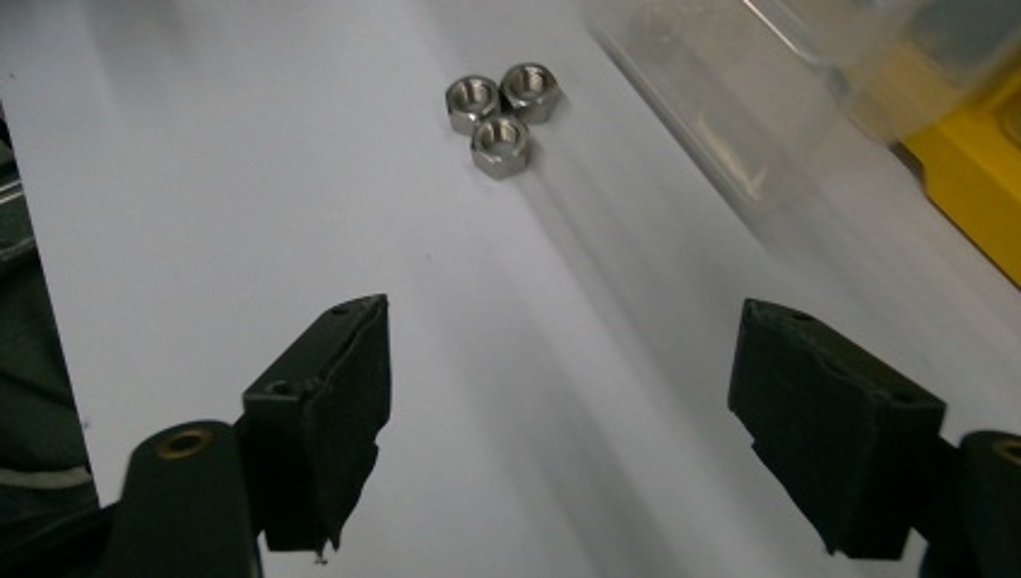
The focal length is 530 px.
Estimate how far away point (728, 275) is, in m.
0.182
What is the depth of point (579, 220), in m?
0.195
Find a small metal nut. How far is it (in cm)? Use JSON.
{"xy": [530, 87], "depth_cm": 21.8}
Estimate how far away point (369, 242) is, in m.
0.200
